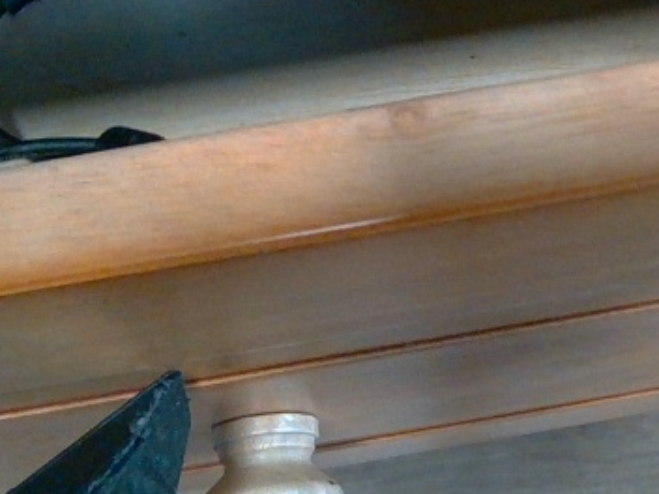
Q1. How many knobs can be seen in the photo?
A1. There is one knob in view.

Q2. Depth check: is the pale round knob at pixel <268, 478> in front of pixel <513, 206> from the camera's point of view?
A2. no

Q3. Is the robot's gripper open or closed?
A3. It can't be told for sure, since only one dark finger is clearly in view.

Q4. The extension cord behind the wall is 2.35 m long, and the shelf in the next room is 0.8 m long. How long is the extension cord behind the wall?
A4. 2.35 m

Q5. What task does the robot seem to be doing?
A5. Opening or closing a wooden drawer

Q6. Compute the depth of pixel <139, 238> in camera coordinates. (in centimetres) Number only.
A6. 7.6

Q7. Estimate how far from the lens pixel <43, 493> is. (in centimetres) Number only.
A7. 7.9

